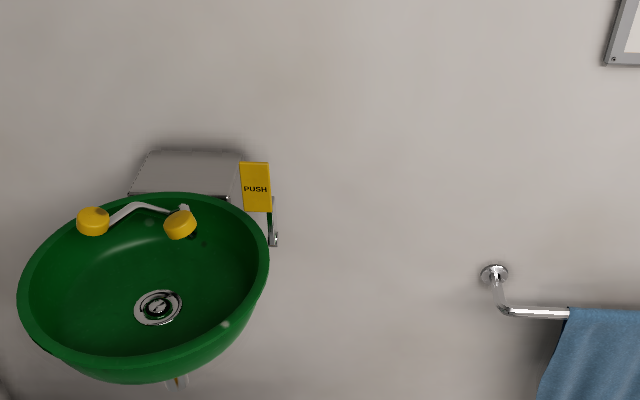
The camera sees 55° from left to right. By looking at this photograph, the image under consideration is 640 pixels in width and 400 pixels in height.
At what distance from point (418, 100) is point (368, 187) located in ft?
0.52

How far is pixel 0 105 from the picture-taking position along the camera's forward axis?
0.87 metres

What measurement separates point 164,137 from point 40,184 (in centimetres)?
23.2

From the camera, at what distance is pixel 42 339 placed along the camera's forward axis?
0.62 m

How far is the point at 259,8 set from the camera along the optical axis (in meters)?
0.75

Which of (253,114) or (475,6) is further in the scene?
(253,114)

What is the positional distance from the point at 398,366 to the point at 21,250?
70.5cm

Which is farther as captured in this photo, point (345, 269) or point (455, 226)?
point (345, 269)

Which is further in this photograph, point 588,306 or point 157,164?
point 588,306

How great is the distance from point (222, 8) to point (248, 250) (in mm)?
301

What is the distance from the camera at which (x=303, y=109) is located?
83.6 cm

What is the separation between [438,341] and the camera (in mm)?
1108

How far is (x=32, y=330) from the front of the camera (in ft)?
2.05

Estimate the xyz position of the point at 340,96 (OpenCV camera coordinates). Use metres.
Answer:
(0.027, -0.138, 0.819)

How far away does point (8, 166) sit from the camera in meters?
0.94

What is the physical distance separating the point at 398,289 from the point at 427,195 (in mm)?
203

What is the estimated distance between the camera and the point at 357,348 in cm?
113.7

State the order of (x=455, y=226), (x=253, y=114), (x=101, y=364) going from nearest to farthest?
(x=101, y=364), (x=253, y=114), (x=455, y=226)

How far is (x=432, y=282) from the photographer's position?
101.8 centimetres

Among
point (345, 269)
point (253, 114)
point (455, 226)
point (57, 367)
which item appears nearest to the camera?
point (253, 114)

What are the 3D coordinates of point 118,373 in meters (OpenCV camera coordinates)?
(-0.202, 0.174, 0.615)

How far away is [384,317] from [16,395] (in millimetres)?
832

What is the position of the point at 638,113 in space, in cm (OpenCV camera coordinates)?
(41.6, -11.3, 80.1)
